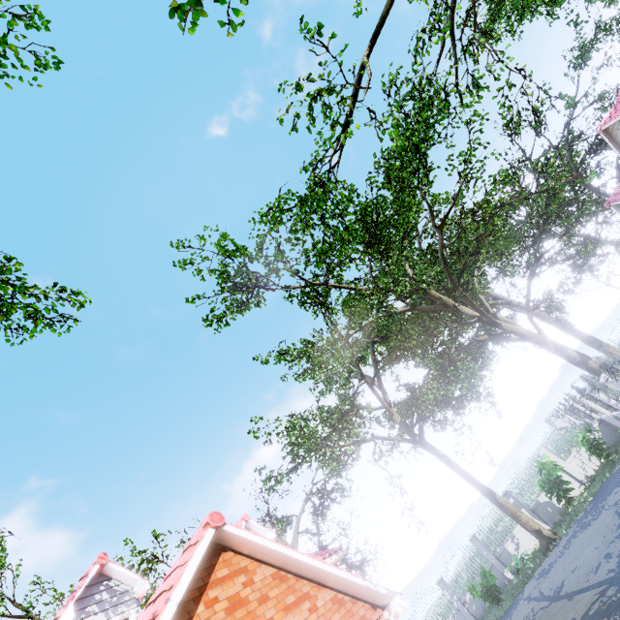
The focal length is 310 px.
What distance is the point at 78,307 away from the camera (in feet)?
28.6

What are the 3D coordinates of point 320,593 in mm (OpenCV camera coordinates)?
(185, 5163, 5648)

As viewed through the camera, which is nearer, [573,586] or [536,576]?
[573,586]

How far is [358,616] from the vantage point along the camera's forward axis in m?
5.70

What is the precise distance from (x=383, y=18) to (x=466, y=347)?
1435 cm

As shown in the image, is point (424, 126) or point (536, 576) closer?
point (424, 126)

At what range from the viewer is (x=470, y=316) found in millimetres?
17250

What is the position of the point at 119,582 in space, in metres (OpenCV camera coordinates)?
(-5.70, 8.16, 9.28)

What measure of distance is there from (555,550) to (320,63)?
2093cm

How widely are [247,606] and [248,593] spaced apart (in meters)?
0.20

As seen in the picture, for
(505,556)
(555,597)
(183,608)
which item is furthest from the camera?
(505,556)

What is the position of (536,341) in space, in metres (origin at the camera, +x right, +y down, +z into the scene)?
(10.89, 1.52, 14.92)

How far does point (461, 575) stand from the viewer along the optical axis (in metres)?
30.6

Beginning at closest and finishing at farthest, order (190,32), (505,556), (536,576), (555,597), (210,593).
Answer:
(190,32) < (210,593) < (555,597) < (536,576) < (505,556)

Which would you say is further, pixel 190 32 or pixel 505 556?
pixel 505 556

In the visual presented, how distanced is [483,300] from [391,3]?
18236 mm

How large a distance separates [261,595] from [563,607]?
11.1m

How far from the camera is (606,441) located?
54.1 ft

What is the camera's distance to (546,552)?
1468cm

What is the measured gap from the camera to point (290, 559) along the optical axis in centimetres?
562

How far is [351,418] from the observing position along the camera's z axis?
2225 centimetres

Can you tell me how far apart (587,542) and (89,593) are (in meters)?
16.7

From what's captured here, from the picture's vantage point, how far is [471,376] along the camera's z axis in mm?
13125
